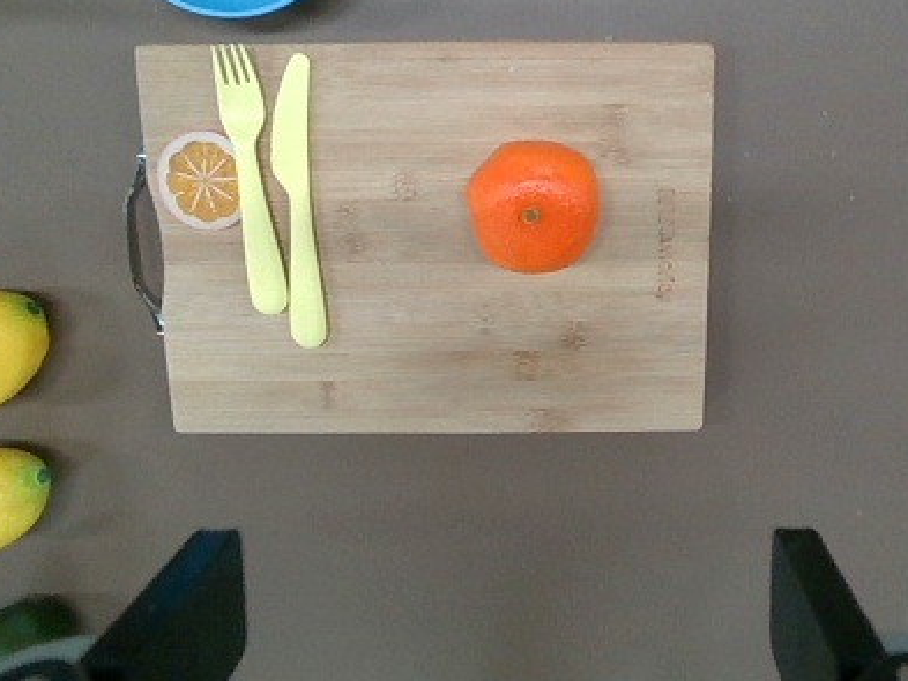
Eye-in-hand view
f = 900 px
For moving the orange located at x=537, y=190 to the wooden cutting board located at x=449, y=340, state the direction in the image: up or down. Down.
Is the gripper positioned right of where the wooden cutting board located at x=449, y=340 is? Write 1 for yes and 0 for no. 1
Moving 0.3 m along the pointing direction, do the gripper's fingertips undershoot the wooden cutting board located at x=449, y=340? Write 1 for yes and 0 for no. 1
